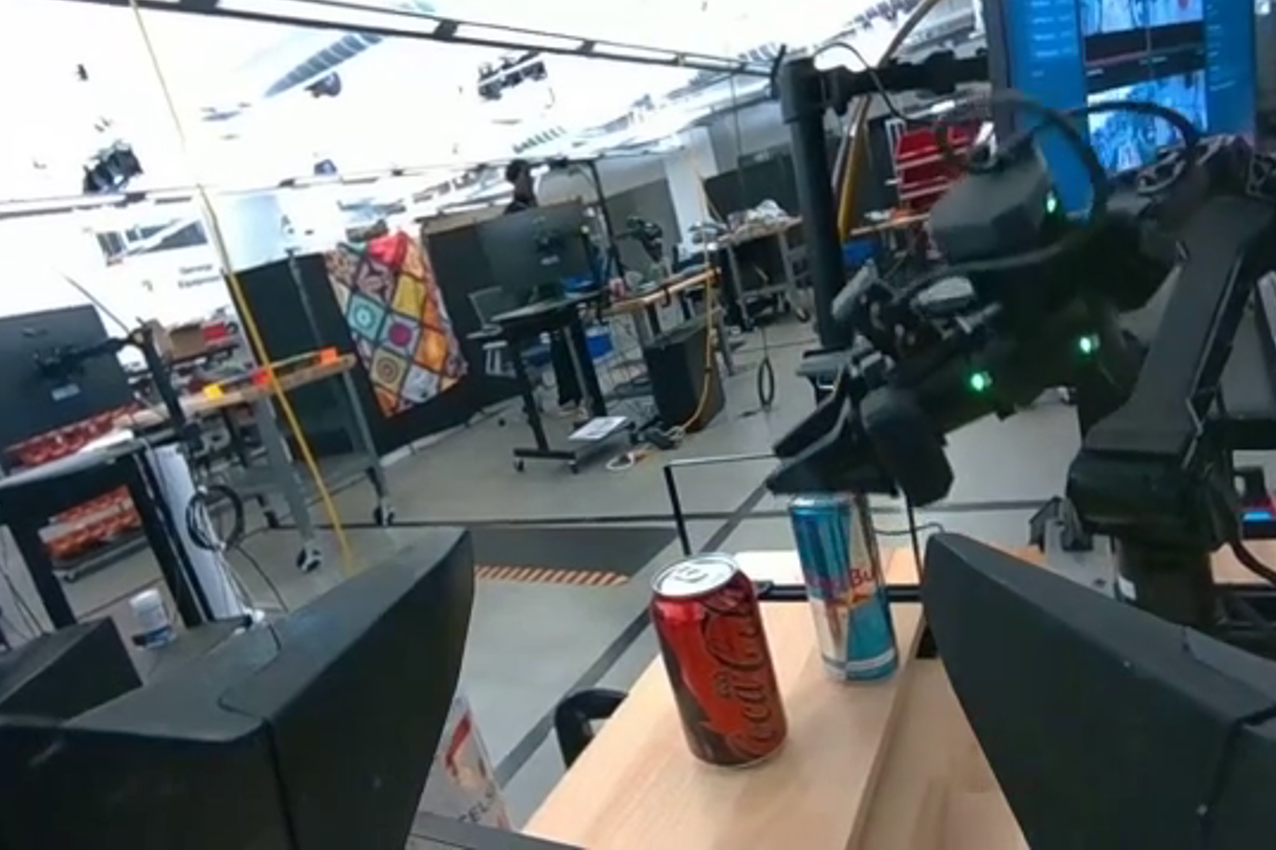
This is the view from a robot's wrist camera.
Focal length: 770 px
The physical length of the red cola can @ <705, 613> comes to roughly 13 cm.
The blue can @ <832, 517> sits 50 cm from the camera.
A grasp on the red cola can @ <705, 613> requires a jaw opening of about 6 cm.
